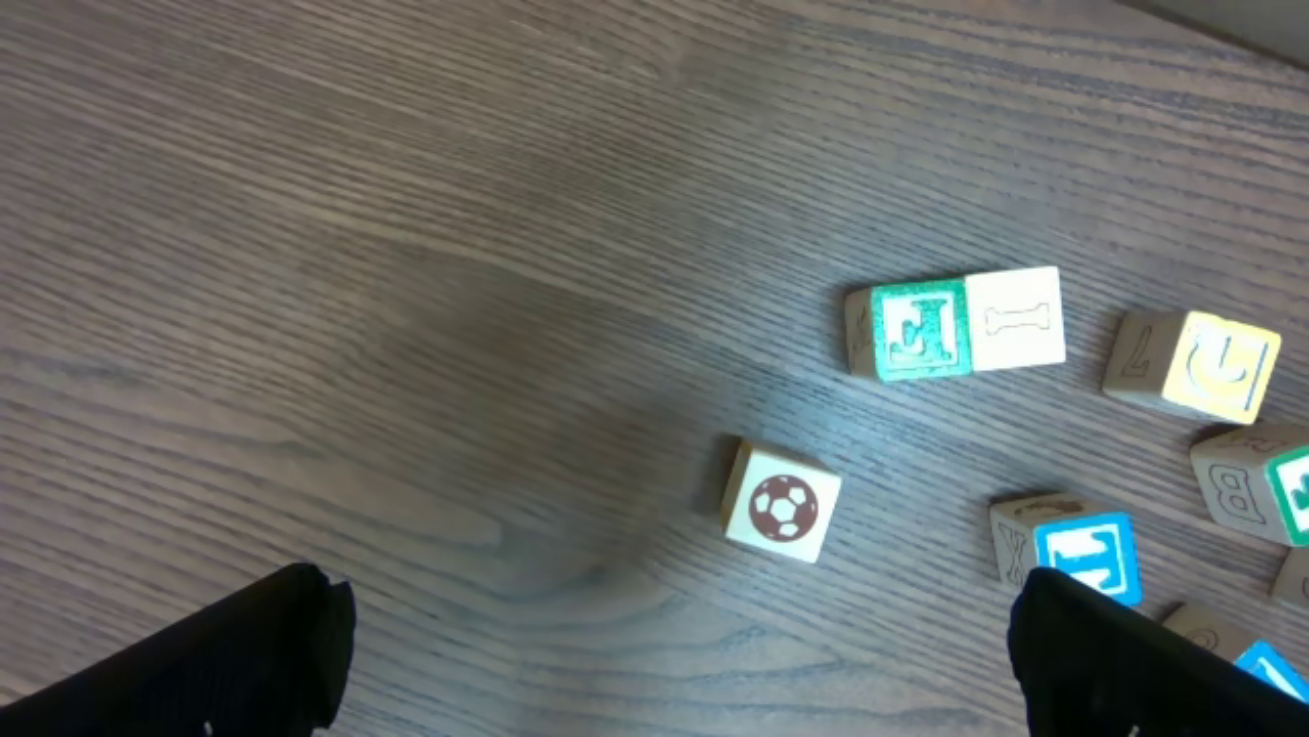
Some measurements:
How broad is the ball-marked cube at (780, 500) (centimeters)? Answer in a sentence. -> A gripper closing on the ball-marked cube at (780, 500) needs an opening of about 3.3 cm.
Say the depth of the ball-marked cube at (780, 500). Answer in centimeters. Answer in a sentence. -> The estimated depth of the ball-marked cube at (780, 500) from the camera is 21.1 cm.
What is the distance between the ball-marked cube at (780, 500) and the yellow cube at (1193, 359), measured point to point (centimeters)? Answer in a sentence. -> The Euclidean distance from the ball-marked cube at (780, 500) to the yellow cube at (1193, 359) measures 13.8 cm.
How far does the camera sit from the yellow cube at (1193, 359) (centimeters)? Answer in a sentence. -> The yellow cube at (1193, 359) lies at roughly 20.8 cm from the camera.
